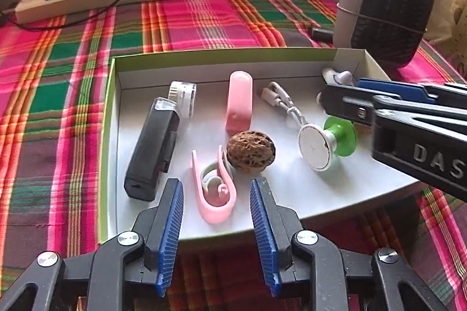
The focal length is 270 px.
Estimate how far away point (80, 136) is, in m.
0.192
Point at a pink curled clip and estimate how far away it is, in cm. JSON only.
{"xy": [217, 193], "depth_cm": 15.6}
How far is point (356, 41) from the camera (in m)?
0.261
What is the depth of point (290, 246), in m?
0.074
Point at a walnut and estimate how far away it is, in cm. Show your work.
Position in the image: (249, 150)
Endpoints: (226, 152), (275, 152)
Size in the image = 275 - 226 = 49 px
Physical size: about 3.1 cm
Depth = focal length * physical size / size in the image = 270 * 3.1 / 49 = 17.1 cm
